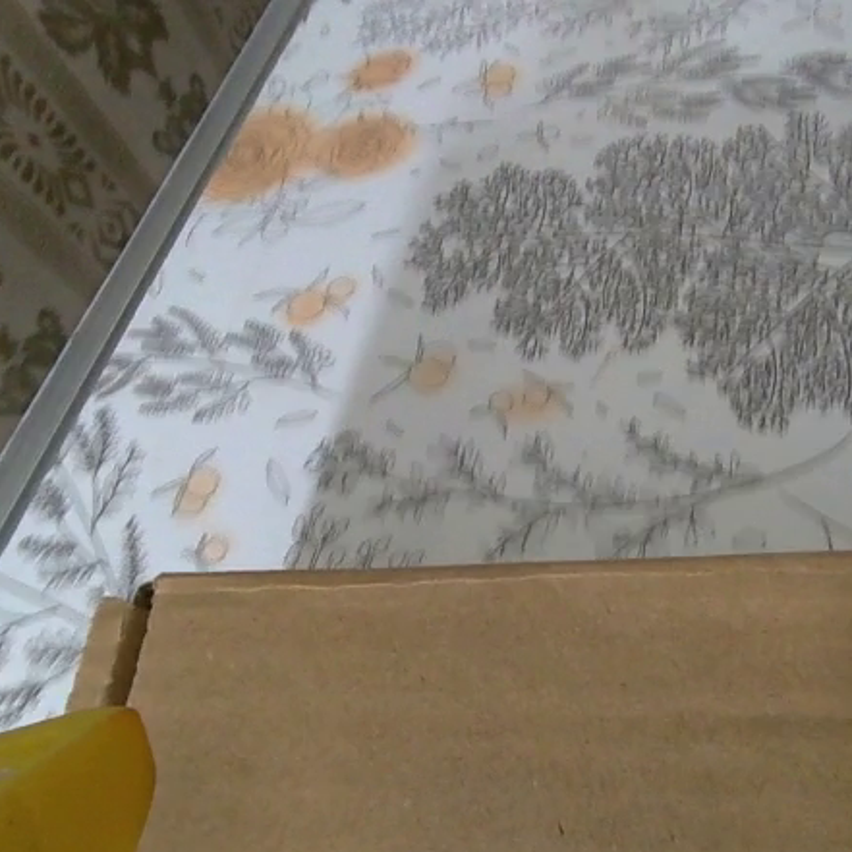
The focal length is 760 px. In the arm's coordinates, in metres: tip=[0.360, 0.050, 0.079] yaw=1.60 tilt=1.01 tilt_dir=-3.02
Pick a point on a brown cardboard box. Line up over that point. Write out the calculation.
Brown cardboard box: at (655, 742)
Going straight down, the gripper lands at: (539, 758)
Gap right in the picture ≈ 0.016 m
Gap up in the picture ≈ 0.002 m
Picture right, in the arm's axes = (cos(yaw), sin(yaw)) = (cos(1.60), sin(1.60)) = (-0.029, 1.000)
Picture up, in the arm's axes = (-sin(yaw), cos(yaw)) = (-1.000, -0.029)
Move = gap right * picture right + gap up * picture up = 0.016 * (-0.029, 1.000) + 0.002 * (-1.000, -0.029) = (-0.002, 0.016) m
New position = tip + move = (0.360, 0.050) + (-0.002, 0.016) = (0.358, 0.066) m
Length of the move = sqrt((-0.002)^2 + 0.016^2) = 0.016 m
Lined up to begin with (within 0.02 m)? 0.016 < 0.02, so yes
